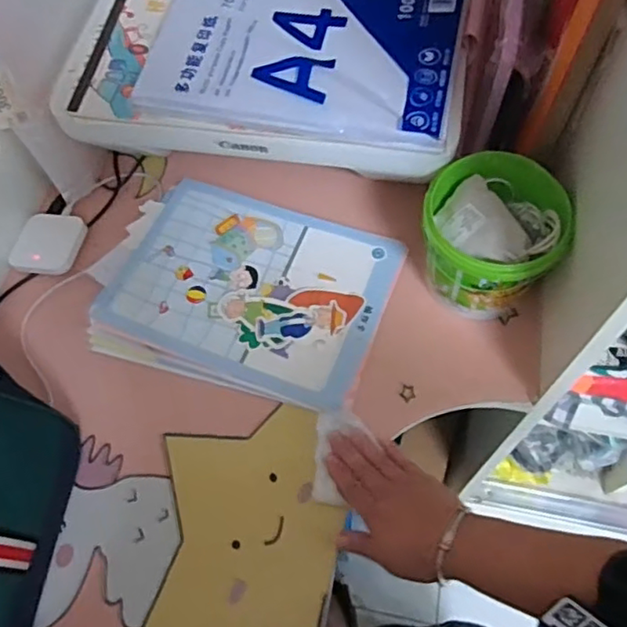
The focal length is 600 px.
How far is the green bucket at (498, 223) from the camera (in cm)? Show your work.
Endpoints: (498, 150), (498, 314)
True span ~ 16.7 cm
Span in pixels = 314 - 150 = 164 px
Depth = focal length * true span / span in pixels = 600 * 16.7 / 164 = 61.1 cm
